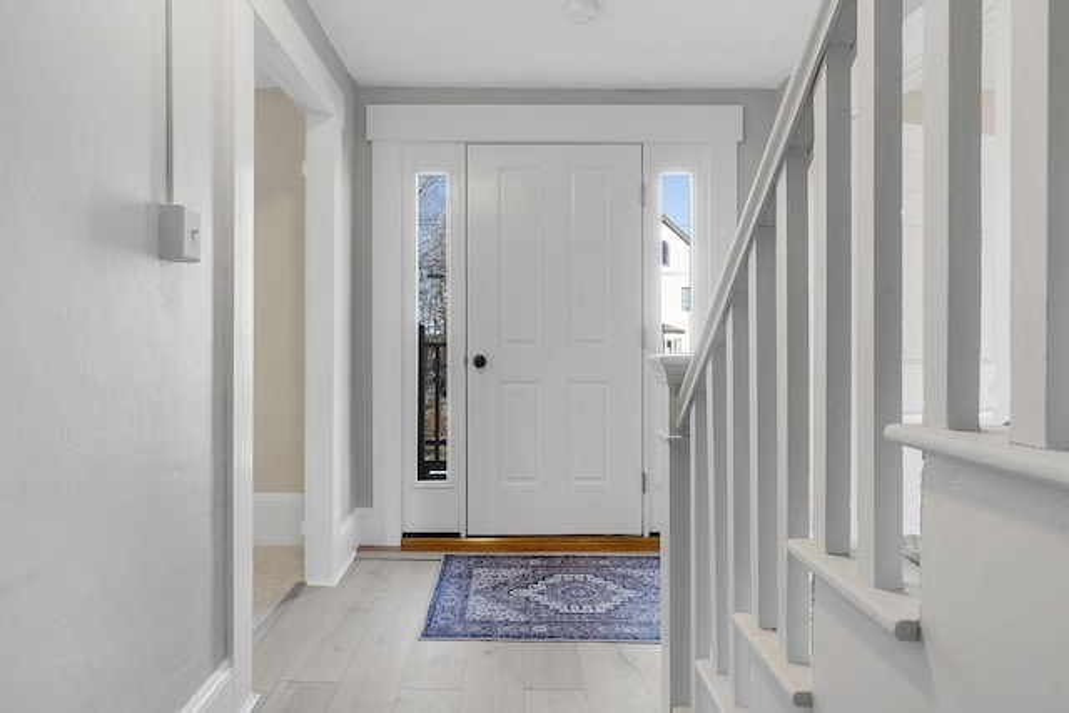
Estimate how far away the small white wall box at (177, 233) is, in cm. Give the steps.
Edge pixels: (179, 204), (179, 262)
Real span: about 12.7 cm
Span in pixels = 262 - 204 = 58 px
Focal length: about 700 px
Distance from the camera = focal length * real span / span in pixels = 700 * 12.7 / 58 = 153.3 cm
